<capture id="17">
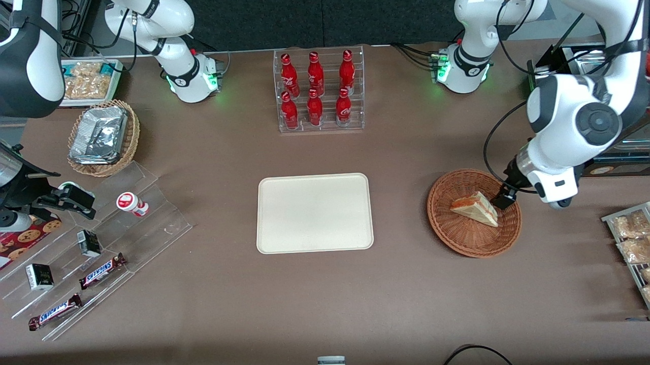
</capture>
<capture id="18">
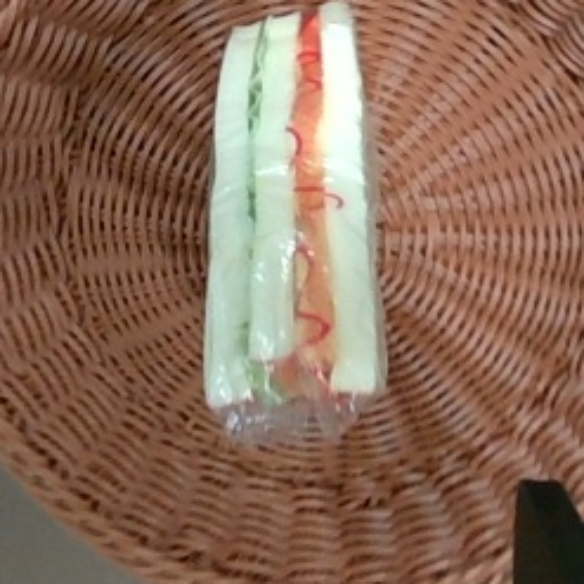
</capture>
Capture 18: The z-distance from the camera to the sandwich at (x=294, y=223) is 28cm.
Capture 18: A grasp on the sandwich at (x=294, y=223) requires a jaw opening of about 5cm.
